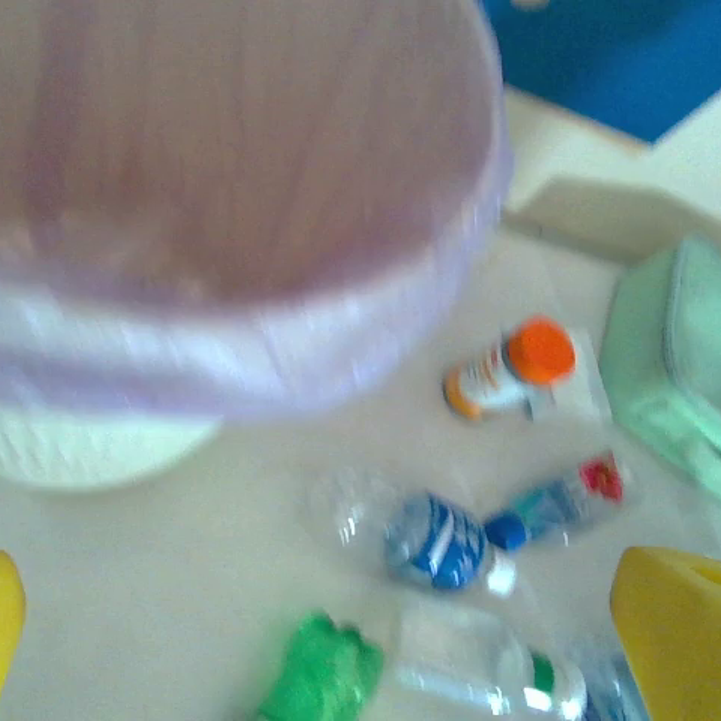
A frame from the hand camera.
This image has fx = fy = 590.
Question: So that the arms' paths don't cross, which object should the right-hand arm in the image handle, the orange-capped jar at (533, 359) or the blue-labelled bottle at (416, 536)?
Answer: the orange-capped jar

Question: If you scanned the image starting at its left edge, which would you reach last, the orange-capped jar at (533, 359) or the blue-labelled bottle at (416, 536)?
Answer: the orange-capped jar

